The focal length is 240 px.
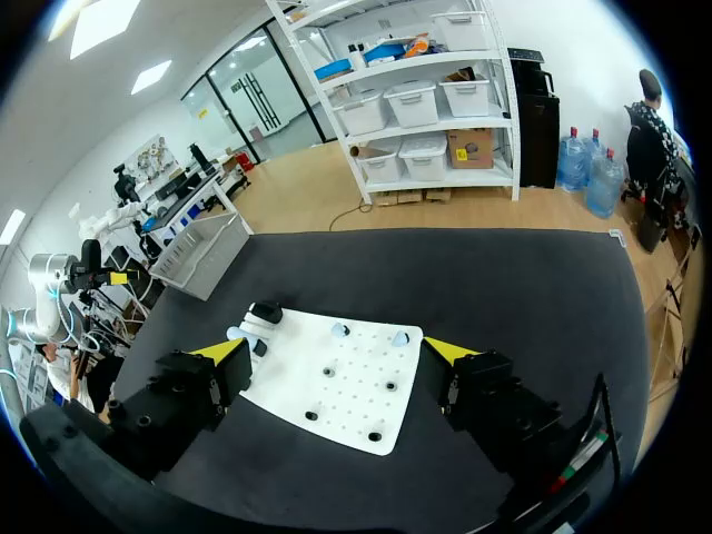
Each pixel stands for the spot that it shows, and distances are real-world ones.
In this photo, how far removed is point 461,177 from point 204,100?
4.674m

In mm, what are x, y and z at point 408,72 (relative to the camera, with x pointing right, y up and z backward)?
(481, 1342, -1245)

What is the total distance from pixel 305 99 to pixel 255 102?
3.195ft

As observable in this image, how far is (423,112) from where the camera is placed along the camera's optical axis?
3.542 feet

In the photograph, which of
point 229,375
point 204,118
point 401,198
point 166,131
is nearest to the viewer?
point 229,375

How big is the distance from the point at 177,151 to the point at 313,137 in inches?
107.90

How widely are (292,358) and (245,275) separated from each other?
0.865 feet

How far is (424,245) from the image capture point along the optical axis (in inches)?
14.12

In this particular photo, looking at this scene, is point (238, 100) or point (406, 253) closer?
point (406, 253)

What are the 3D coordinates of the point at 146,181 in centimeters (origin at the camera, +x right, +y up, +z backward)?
(-337.9, 134.2, -285.3)

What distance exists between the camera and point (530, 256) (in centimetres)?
26.1

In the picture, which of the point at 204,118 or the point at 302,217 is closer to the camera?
the point at 302,217

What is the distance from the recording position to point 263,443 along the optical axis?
22.8 centimetres

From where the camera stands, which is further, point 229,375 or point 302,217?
point 302,217

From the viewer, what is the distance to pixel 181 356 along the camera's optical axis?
6.7cm

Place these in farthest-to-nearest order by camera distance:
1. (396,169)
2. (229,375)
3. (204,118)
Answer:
(204,118), (396,169), (229,375)

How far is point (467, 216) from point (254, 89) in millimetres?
3775

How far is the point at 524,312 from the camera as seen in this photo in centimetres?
22.1

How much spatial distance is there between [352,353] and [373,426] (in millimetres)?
98

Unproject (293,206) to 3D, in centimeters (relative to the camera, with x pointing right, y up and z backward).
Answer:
(-50.6, 55.2, -237.5)

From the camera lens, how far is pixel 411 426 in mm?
195

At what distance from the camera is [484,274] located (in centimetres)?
28.1

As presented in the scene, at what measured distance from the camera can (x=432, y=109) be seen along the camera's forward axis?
1045 mm
